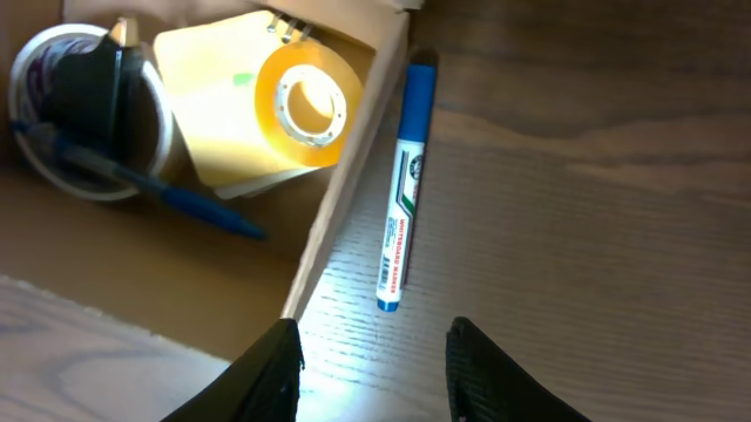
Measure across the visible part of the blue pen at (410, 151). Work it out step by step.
Actual span ≈ 13.8 cm
Opposite edges: (387, 311), (423, 65)
Apparent span = √((423 − 387)² + (311 − 65)²) = 249 px
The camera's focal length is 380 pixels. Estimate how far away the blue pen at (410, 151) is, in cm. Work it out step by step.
Depth = focal length × actual span / apparent span = 380 × 13.8 / 249 = 21.1 cm
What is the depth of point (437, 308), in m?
0.236
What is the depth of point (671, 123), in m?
0.199
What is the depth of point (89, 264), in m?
0.166
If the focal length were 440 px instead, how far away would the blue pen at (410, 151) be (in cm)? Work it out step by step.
Depth = focal length × actual span / apparent span = 440 × 13.8 / 249 = 24.4 cm
